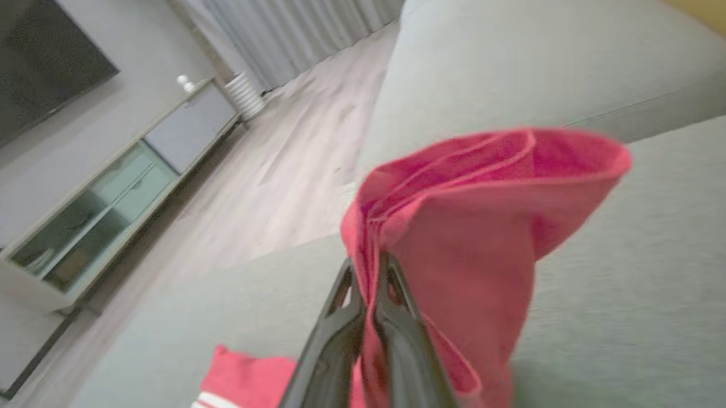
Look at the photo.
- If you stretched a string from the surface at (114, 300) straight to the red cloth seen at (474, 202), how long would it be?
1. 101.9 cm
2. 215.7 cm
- 2. 215.7 cm
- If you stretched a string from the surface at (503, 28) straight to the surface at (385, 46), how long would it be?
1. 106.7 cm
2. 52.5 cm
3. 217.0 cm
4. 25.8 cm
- 3. 217.0 cm
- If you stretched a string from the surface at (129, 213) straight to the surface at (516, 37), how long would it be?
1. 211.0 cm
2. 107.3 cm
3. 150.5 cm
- 1. 211.0 cm
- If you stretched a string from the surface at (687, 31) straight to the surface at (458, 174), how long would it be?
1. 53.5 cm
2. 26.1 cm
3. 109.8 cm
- 1. 53.5 cm
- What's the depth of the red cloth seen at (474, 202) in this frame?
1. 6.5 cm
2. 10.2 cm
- 2. 10.2 cm
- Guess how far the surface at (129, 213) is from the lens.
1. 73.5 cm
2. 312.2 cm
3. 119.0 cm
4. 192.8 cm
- 4. 192.8 cm
